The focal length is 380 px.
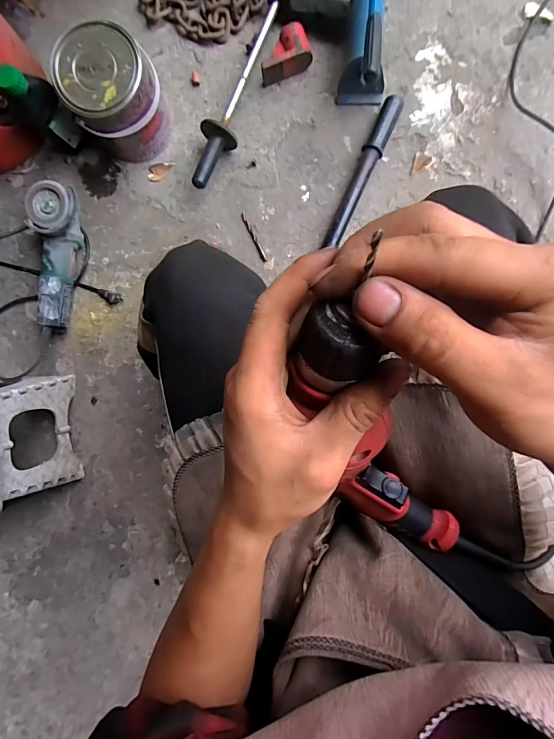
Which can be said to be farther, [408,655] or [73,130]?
[73,130]

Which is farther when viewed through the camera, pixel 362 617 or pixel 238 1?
pixel 238 1

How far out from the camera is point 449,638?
28.6 centimetres

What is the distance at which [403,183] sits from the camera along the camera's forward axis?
76.4 cm

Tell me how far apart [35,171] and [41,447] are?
2.057 feet

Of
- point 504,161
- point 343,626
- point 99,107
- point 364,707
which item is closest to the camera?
point 364,707

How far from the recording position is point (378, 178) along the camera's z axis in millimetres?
768

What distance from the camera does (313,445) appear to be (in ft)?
0.58

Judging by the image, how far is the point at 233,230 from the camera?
798 millimetres

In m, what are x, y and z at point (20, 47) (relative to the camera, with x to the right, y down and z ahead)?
(-0.478, -0.600, 0.703)

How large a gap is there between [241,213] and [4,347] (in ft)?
2.05

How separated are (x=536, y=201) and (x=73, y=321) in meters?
1.00

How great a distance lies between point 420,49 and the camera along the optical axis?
2.451ft

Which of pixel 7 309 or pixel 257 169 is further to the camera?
pixel 7 309

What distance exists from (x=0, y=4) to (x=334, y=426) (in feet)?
3.54

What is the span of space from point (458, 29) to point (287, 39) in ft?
1.12

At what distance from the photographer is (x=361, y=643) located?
27.5cm

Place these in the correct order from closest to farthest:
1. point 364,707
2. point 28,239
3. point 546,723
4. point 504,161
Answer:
point 546,723, point 364,707, point 504,161, point 28,239

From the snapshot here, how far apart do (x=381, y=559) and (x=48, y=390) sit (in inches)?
29.06

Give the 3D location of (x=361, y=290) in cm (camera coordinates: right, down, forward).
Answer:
(3.1, -2.9, 13.9)

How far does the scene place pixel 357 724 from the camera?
0.657 feet

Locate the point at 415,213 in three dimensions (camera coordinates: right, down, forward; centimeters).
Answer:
(6.0, -6.7, 16.2)

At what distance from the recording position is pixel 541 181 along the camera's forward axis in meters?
0.74
